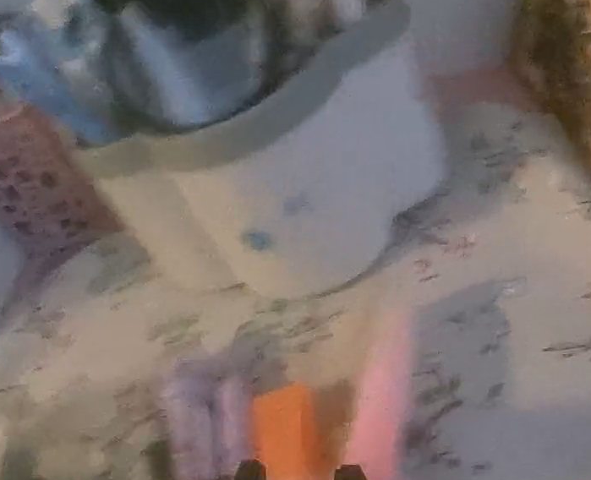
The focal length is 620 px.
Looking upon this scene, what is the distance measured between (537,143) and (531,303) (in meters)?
0.075

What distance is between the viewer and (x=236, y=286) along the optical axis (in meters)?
0.277

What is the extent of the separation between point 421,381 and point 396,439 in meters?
0.033

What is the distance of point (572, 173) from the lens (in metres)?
0.232

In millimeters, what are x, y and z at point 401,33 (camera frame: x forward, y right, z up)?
(224, 39, 78)

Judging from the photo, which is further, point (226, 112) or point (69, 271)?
point (69, 271)

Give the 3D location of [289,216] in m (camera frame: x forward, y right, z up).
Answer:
(0.221, -0.002, 0.008)

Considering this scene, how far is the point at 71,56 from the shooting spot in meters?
0.203

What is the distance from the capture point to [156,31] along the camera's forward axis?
0.673ft

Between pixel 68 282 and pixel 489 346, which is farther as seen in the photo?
pixel 68 282

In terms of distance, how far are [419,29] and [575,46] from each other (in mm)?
98

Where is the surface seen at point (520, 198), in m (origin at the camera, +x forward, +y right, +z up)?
(0.241, 0.089, 0.018)

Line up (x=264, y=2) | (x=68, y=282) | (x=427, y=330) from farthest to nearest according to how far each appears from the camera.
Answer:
(x=68, y=282) → (x=427, y=330) → (x=264, y=2)

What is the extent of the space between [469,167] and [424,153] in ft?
0.084

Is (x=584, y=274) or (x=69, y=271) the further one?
(x=69, y=271)

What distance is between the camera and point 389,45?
22.1 cm

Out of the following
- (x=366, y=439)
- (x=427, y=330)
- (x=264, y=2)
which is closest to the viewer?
(x=366, y=439)

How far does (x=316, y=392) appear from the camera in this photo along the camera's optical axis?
8.70 inches

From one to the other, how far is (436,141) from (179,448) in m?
0.160

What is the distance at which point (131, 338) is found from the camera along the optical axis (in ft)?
0.928

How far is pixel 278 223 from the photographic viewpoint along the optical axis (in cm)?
22.3

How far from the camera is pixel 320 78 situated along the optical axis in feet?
0.668

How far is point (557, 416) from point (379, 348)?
62 millimetres
